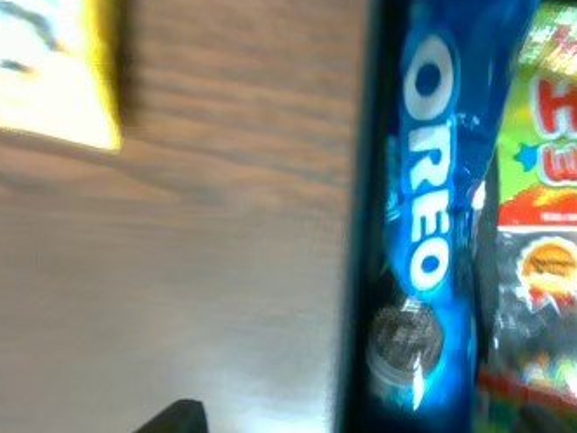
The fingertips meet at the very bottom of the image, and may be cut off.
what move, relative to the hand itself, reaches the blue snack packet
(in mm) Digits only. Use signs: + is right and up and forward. (+41, +57, +130)
